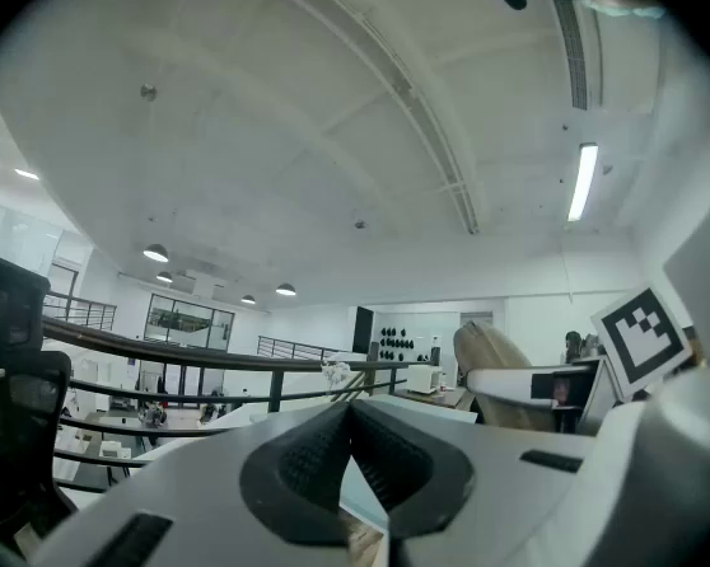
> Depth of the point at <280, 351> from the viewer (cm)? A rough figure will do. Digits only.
625
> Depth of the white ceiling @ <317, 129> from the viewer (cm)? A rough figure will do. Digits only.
218
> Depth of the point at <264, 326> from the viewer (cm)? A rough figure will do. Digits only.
723
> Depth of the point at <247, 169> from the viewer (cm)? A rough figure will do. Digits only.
280
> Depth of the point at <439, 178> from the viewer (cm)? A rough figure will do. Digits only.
272
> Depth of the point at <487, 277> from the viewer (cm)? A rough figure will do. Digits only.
304
